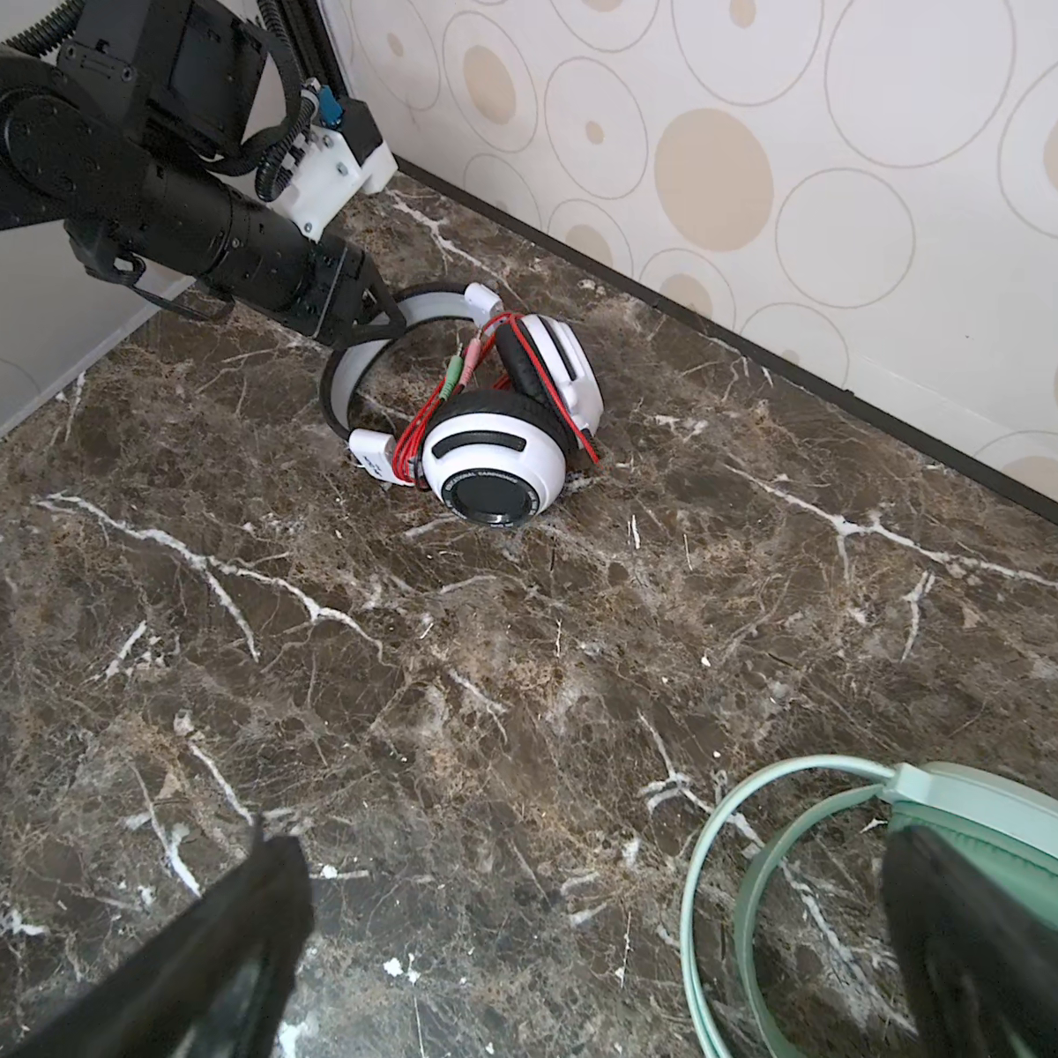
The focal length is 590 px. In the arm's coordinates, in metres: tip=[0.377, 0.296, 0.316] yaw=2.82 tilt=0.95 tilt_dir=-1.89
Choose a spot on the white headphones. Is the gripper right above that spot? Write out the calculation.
White headphones: at (487, 446)
Spot straight below the gripper: (597, 857)
Offset right in the picture: about -0.068 m
Offset up in the picture: about 0.216 m
Picture right, in the arm's axes = (cos(yaw), sin(yaw)) = (cos(2.82), sin(2.82)) = (-0.949, 0.316)
Picture up, in the arm's axes = (-sin(yaw), cos(yaw)) = (-0.316, -0.949)
Move = offset right * picture right + offset up * picture up = -0.068 * (-0.949, 0.316) + 0.216 * (-0.316, -0.949) = (-0.004, -0.226) m
Goal = tip + move = (0.377, 0.296) + (-0.004, -0.226) = (0.373, 0.070) m
Distance to move = sqrt((-0.004)^2 + (-0.226)^2) = 0.226 m
Lined up (within 0.02 m)? 0.226 >= 0.02, so no
